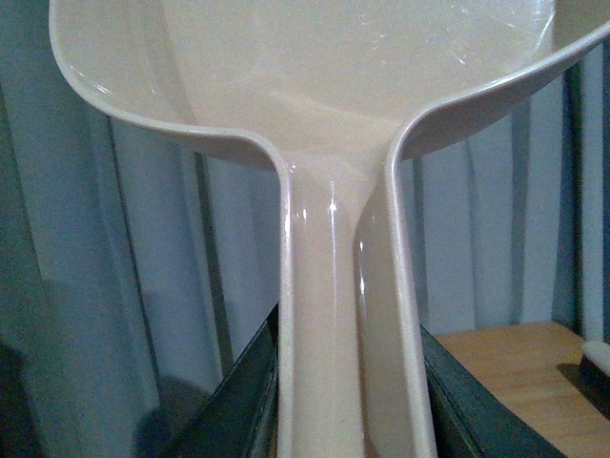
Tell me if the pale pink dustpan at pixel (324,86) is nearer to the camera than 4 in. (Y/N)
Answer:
N
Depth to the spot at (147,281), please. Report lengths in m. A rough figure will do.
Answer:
Estimated at 0.65 m.
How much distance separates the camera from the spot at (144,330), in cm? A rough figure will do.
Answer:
70 cm or so.
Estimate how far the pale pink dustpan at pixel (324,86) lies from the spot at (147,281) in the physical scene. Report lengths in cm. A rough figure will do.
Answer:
Best guess: 57 cm.
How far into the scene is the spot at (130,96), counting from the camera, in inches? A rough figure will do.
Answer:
It's 6 in away.
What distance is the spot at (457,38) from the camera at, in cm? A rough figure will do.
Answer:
Maybe 17 cm.
